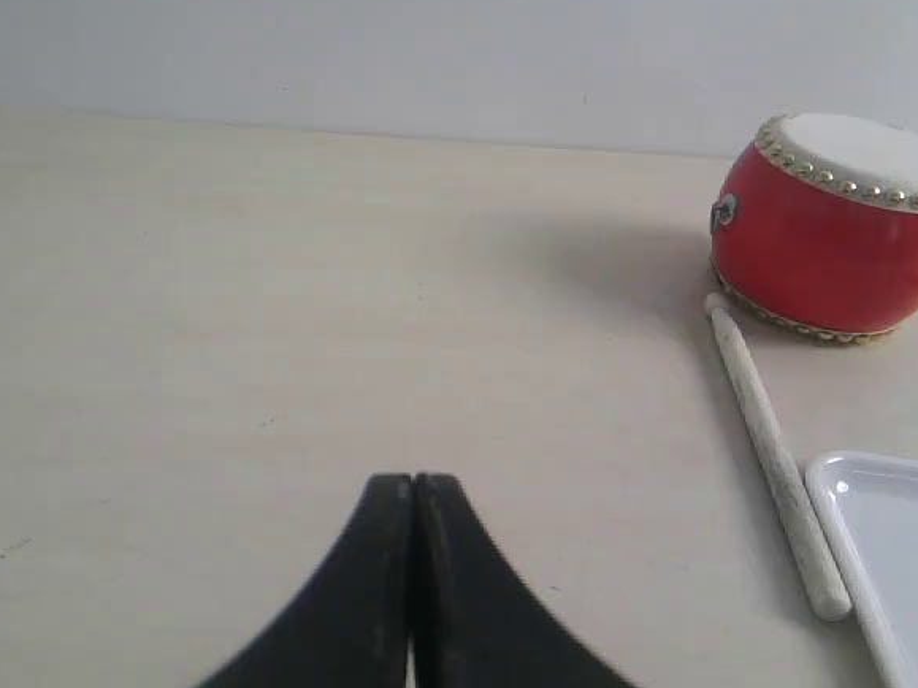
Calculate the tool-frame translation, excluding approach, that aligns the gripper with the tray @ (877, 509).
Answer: 21 cm to the right; 14 cm down
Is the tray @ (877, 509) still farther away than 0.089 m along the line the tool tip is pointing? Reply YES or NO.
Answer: YES
